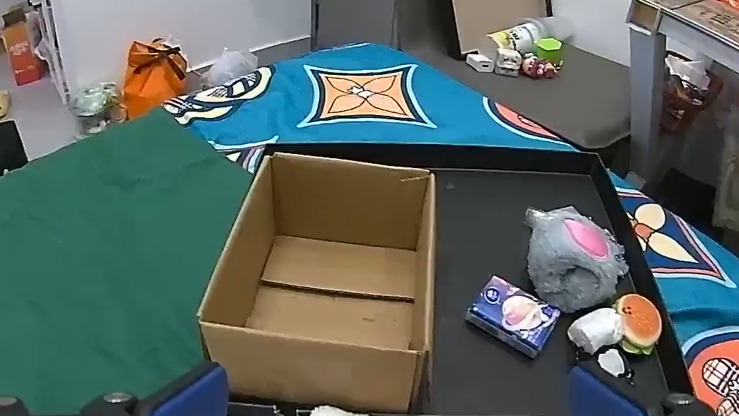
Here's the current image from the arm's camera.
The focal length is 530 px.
Query: Should the green cloth located at 56,287 be moved right or left so that it lands in the horizontal middle of the photo?
[A] left
[B] right
Result: B
Query: Which horizontal direction does the cardboard box located at 319,299 take toward the green cloth located at 56,287 in this image, right or left?
[A] right
[B] left
Result: B
Query: Compared to the cardboard box located at 319,299, is the blue tissue pack located at 503,309 more to the left or to the right in this photo?
[A] right
[B] left
Result: A
